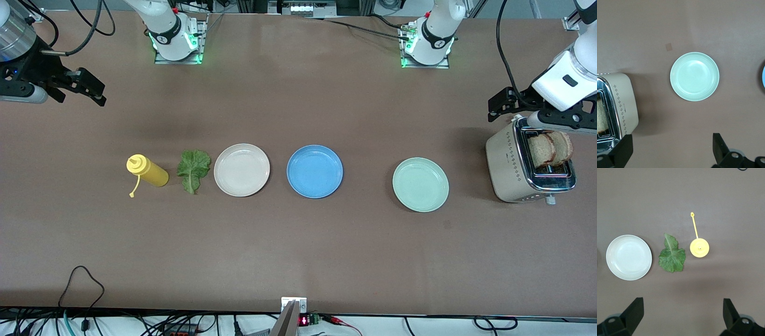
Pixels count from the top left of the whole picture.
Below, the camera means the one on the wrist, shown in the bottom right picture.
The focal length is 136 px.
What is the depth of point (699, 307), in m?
0.626
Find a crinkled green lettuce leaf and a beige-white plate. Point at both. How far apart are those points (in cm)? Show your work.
Crinkled green lettuce leaf: at (672, 257), depth ≈ 58.5 cm
Beige-white plate: at (629, 257), depth ≈ 59.7 cm
Gap in the image plane ≈ 19.3 cm
Depth gap = 59.7 - 58.5 = 1.2 cm
Distance = √(gap in the image plane² + depth gap²) = √(19.3² + 1.2²) = 19.3 cm
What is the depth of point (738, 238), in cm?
59.5
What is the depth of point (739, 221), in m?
0.588
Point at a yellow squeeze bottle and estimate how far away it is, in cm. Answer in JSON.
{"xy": [699, 247], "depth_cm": 43.9}
